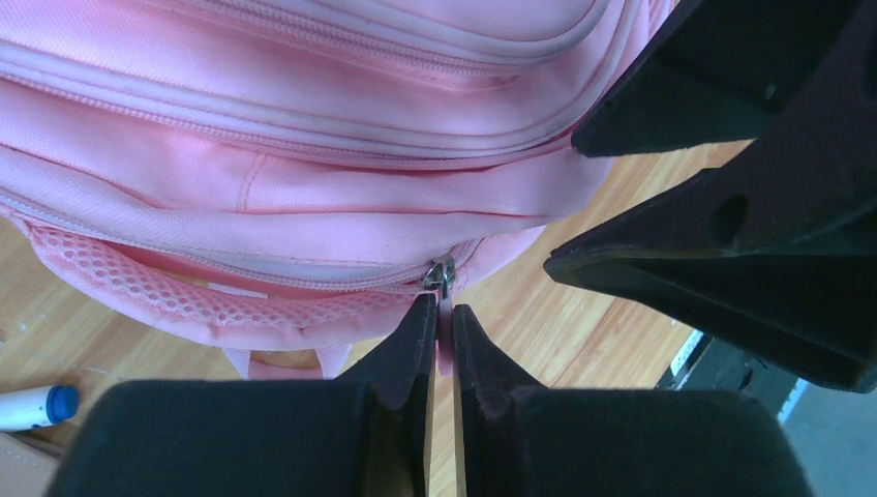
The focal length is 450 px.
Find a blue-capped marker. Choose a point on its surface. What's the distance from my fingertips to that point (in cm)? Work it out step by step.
Where the fingertips would meet: at (444, 309), depth ≈ 14.9 cm
Blue-capped marker: at (32, 407), depth ≈ 17.1 cm
Forward = object depth - fingertip depth = 17.1 - 14.9 = 2.2 cm
Right of the fingertips ≈ -15.9 cm
Down from the fingertips ≈ 4.1 cm
Distance = √(forward² + right² + down²) = √(2.2² + (-15.9)² + 4.1²) = 16.6 cm
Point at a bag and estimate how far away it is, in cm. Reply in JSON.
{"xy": [311, 155], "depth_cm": 12.7}
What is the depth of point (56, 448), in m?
0.182
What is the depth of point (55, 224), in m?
0.107
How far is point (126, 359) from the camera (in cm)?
19.3
